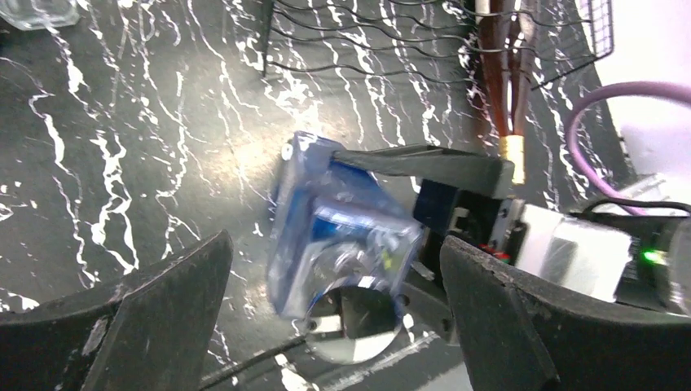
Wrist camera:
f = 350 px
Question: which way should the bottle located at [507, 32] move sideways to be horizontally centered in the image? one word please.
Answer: left

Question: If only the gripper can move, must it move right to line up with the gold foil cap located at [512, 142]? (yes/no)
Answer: Yes

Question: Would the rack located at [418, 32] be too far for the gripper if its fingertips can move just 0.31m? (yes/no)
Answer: Yes

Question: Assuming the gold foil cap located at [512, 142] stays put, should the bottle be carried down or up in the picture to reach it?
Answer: down

